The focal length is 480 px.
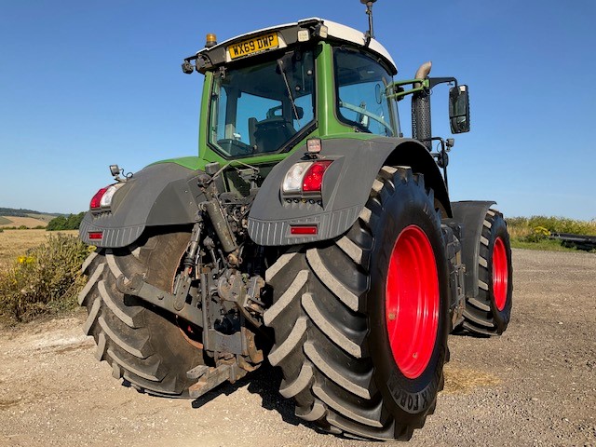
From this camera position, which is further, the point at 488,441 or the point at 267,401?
the point at 267,401

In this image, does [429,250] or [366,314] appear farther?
[429,250]

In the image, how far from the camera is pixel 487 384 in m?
3.66

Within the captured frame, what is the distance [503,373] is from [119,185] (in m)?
3.35

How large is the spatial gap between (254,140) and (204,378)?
1.88m

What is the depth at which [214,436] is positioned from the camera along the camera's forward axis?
2.96 metres

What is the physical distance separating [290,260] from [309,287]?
0.18 meters

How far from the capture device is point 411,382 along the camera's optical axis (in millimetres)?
2785

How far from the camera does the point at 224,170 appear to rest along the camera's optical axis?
12.4 ft

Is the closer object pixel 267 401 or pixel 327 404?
pixel 327 404

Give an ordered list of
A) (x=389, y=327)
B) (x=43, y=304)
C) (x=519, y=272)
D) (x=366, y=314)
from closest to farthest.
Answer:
1. (x=366, y=314)
2. (x=389, y=327)
3. (x=43, y=304)
4. (x=519, y=272)

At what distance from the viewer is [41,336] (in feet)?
18.6

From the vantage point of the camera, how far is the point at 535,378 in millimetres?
3752

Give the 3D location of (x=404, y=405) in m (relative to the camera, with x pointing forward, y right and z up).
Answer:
(2.62, 0.59, -1.00)

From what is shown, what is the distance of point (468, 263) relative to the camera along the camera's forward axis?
496 centimetres

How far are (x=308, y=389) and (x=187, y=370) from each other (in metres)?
1.35

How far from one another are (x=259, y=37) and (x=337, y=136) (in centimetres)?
120

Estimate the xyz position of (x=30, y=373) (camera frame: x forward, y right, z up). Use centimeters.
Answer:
(432, -243, -137)

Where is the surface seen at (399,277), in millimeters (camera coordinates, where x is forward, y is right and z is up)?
(3406, 729, -390)

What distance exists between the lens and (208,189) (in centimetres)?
321

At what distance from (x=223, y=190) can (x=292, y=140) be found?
697mm

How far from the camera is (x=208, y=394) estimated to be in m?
3.67

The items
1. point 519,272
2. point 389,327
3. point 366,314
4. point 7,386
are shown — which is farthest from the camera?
point 519,272
